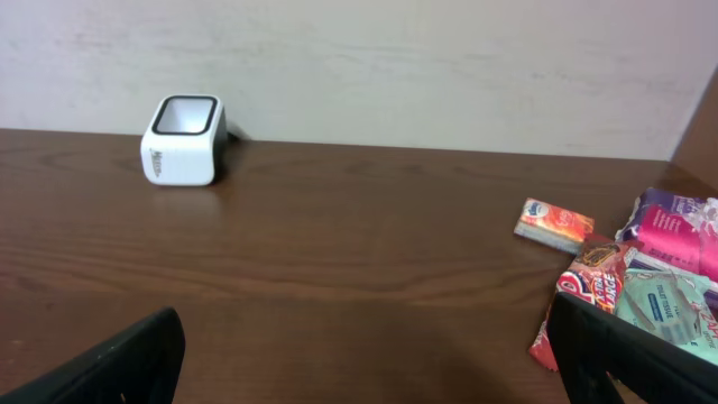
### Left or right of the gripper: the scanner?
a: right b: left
b: left

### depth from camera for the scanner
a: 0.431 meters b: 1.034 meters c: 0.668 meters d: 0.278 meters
a: 0.431 meters

